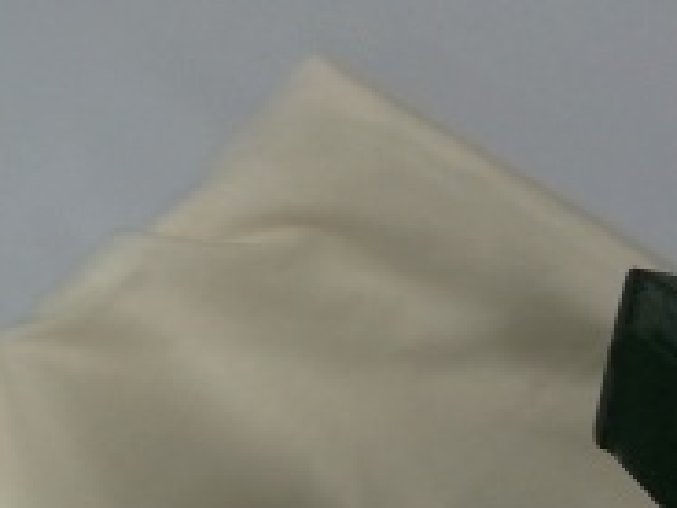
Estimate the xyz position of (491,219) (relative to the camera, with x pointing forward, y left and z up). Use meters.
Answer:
(0.185, -0.032, 0.008)

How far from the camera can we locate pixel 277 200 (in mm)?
187

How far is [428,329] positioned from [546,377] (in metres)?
0.024

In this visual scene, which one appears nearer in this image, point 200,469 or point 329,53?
point 200,469

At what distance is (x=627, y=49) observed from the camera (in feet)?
0.687

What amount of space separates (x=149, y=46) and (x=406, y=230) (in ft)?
0.287

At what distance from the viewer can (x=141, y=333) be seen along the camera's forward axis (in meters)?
0.169

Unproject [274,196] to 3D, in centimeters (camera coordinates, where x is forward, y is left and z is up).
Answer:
(18.7, 1.5, 1.3)

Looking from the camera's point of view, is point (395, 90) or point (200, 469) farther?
point (395, 90)

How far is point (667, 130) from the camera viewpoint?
0.647 ft

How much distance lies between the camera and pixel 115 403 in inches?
6.35

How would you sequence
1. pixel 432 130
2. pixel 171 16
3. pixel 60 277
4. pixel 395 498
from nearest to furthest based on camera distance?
pixel 395 498
pixel 60 277
pixel 432 130
pixel 171 16

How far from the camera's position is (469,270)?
178 mm

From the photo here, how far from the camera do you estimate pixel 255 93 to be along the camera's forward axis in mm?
203

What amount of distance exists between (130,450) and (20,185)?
7.5 cm

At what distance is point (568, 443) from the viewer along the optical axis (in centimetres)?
15.9

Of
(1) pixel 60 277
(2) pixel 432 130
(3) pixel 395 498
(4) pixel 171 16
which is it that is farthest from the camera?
(4) pixel 171 16

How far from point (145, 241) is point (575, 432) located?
0.320 feet

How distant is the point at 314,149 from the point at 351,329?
1.88 inches

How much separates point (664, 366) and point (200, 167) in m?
0.124

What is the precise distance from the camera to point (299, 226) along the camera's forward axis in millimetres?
183

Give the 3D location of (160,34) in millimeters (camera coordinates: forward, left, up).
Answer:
(213, 49, 60)

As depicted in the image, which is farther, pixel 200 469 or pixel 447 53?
pixel 447 53
